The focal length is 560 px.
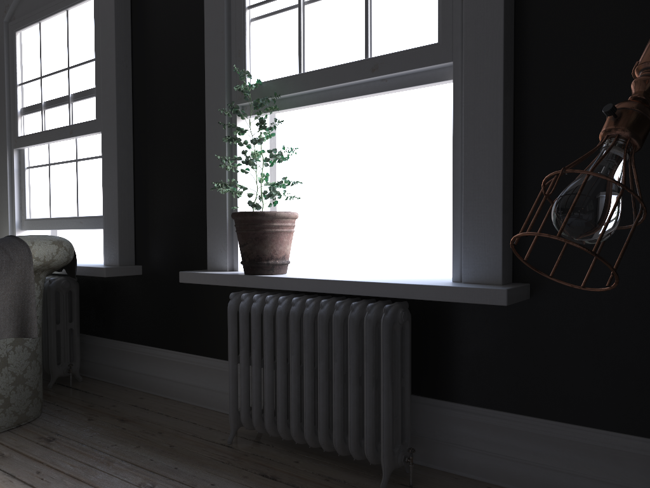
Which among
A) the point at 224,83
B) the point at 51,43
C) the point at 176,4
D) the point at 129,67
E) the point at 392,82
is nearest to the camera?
the point at 392,82

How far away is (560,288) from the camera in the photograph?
2.38 meters

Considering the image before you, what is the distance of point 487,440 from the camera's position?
101 inches

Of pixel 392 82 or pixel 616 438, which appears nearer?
pixel 616 438

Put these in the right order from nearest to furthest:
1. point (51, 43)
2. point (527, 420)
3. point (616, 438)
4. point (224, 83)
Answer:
point (616, 438), point (527, 420), point (224, 83), point (51, 43)

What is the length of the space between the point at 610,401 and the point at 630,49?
1401mm

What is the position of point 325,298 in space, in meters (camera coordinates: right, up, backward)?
(0.00, -0.22, -2.82)

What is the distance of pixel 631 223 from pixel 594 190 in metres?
1.51

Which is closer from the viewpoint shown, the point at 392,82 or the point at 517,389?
the point at 517,389

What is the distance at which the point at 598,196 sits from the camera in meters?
0.91

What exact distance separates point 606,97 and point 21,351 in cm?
334

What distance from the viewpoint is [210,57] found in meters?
3.41

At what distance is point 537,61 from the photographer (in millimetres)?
2408

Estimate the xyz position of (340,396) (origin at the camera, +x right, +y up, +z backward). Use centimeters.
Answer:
(7, -66, -263)

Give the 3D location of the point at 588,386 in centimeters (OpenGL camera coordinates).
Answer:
(109, -54, -233)

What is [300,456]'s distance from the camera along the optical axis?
2.87 m

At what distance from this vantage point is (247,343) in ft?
9.81

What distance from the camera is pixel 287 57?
10.2 ft

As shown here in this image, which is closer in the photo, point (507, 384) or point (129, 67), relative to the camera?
point (507, 384)

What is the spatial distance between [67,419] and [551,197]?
3048 mm

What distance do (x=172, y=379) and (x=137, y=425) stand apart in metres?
0.57

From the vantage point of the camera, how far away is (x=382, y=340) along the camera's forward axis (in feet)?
8.05

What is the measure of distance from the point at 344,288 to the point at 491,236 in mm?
716
